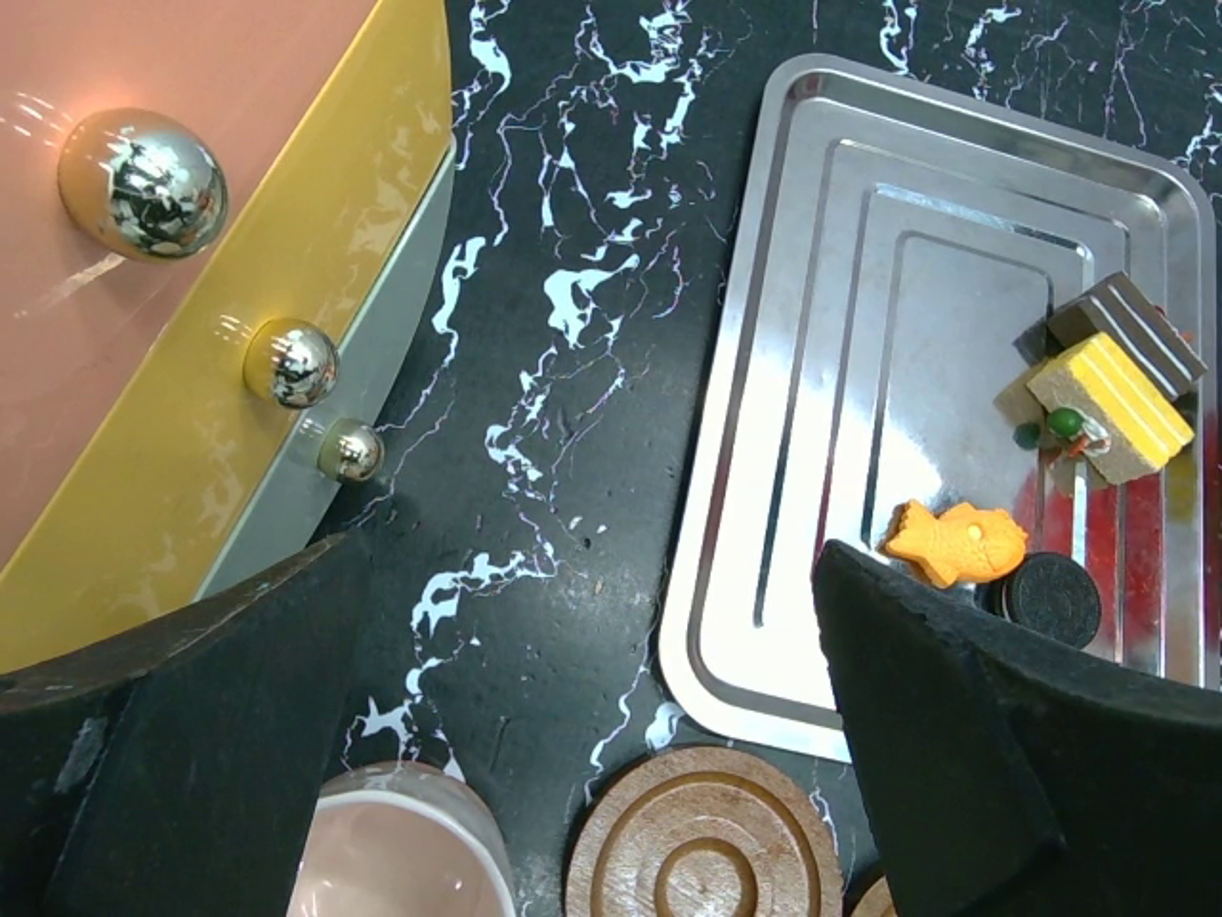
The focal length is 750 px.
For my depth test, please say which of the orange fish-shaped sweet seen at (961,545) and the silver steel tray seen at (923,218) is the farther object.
The silver steel tray.
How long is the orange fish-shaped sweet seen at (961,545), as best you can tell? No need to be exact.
0.06 m.
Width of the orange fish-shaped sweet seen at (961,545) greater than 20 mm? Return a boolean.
True
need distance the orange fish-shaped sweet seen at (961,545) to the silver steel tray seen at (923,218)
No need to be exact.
0.17 m.
